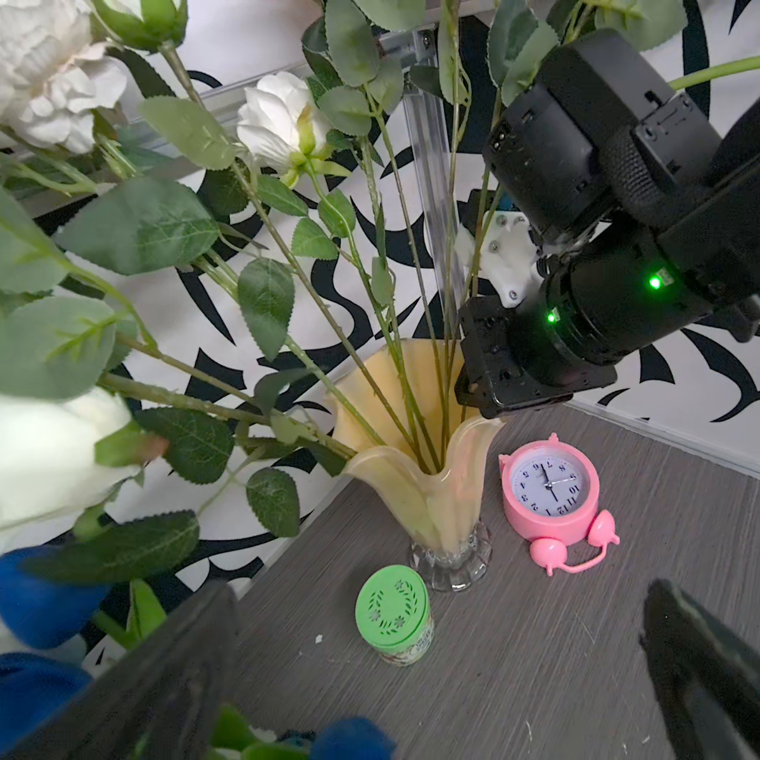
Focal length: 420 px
For my lab report, what is the width of the green-lidded jar @ (396, 615)? (Unit: mm) 67mm.
The green-lidded jar @ (396, 615) — depth? (Unit: mm) 382mm.
